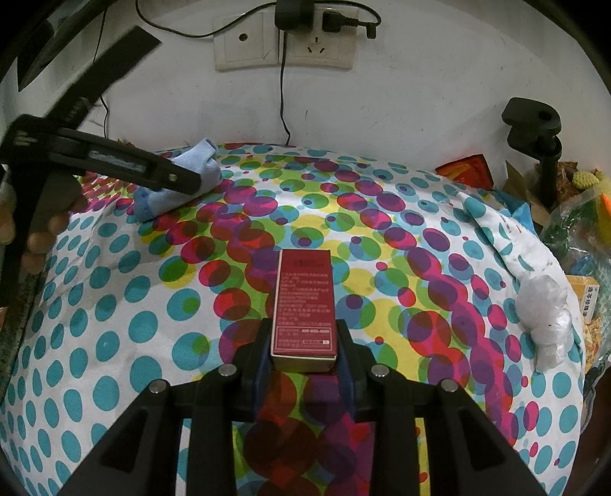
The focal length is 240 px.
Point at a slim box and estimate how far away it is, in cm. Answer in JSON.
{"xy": [304, 334], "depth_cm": 9.9}
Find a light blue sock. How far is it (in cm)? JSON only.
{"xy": [151, 203], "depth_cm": 18.2}
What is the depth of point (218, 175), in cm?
19.6
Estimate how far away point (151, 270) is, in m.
0.157
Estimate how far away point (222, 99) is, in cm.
24.8
